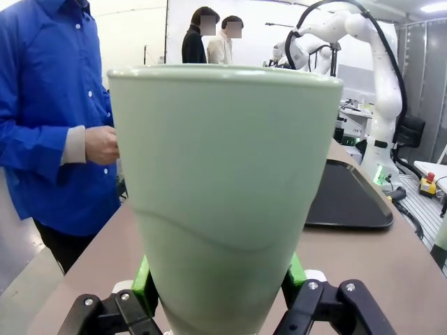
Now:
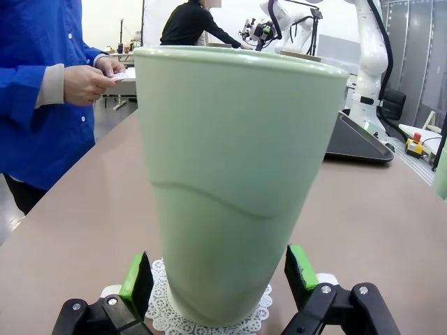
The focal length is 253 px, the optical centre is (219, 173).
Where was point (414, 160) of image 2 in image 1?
[426, 201]
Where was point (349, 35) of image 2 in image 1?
[368, 65]
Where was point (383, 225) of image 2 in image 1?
hidden
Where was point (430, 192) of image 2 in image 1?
[424, 259]
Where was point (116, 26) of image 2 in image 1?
[140, 53]
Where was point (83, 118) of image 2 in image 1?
[106, 171]
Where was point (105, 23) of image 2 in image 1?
[128, 48]
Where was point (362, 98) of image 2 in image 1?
[376, 141]
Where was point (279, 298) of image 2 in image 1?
out of view
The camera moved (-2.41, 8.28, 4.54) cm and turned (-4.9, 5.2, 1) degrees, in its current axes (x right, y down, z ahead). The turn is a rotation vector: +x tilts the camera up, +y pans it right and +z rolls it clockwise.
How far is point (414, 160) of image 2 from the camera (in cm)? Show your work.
In image 1: (426, 201)
Lens distortion: too large to triangulate
Estimated depth ≈ 85.2 cm
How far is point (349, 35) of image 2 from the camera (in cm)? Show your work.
In image 1: (368, 65)
Lens distortion: too large to triangulate
Estimated depth ≈ 266.0 cm
